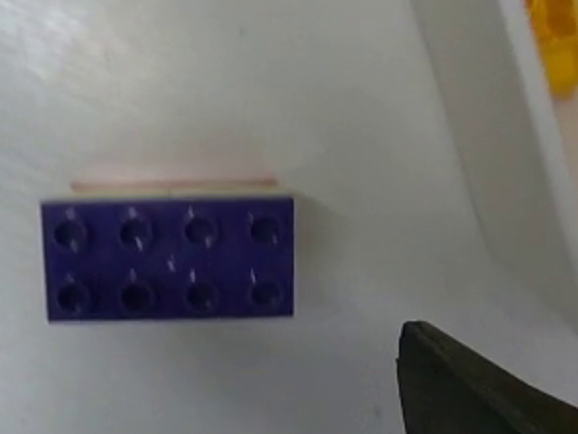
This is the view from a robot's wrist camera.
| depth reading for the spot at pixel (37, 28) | 22.3 centimeters. |
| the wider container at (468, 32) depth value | 18.0 centimeters. |
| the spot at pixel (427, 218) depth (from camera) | 24.4 centimeters. |
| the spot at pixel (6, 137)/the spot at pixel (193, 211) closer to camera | The spot at pixel (193, 211). |
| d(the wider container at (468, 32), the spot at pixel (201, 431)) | 14.7 centimeters. |
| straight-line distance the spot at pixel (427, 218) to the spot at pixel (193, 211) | 8.7 centimeters. |
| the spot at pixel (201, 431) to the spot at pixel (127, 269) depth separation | 5.8 centimeters. |
